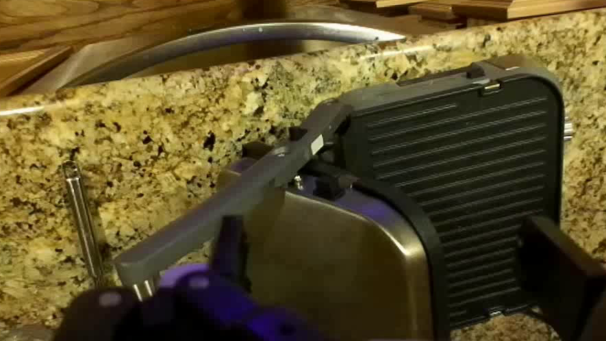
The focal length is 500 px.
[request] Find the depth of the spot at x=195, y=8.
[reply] 128.1cm.
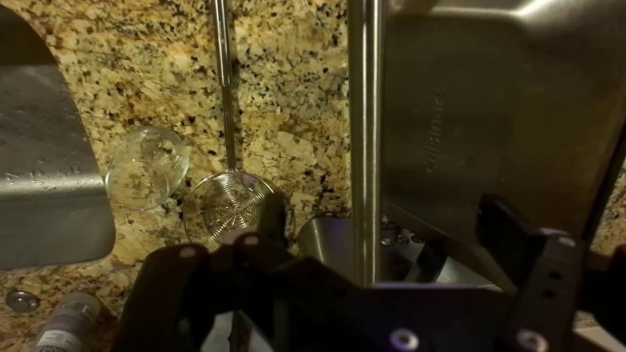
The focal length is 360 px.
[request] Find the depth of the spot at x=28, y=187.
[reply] 74.8cm.
